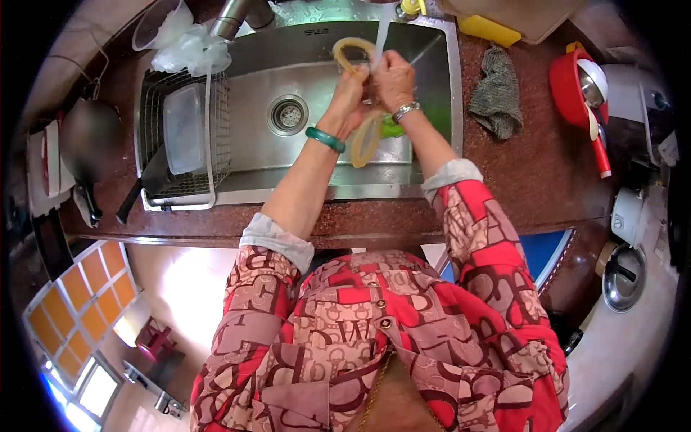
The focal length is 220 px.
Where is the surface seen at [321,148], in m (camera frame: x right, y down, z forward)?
(-0.033, -0.089, 0.285)

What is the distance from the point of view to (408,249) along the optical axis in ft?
1.776

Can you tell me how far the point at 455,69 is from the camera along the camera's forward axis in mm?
299

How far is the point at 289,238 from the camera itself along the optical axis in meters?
0.249

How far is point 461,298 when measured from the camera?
0.196 meters

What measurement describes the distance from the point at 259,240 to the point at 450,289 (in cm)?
21.8

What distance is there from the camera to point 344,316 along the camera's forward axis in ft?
0.695

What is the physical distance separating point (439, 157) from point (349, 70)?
0.196 metres

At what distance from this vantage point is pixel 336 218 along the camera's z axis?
1.292 ft

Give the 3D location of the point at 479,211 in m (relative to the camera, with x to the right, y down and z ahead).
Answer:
(0.154, -0.004, 0.225)

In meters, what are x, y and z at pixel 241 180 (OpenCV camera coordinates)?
(-0.345, -0.115, 0.662)

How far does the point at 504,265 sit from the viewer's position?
0.589ft

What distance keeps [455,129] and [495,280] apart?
0.907 ft

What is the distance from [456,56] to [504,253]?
13.66 inches

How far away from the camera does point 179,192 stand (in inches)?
15.34

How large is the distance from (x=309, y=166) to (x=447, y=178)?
173mm

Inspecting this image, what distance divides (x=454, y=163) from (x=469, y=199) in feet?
0.157

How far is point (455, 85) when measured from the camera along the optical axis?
31.1cm
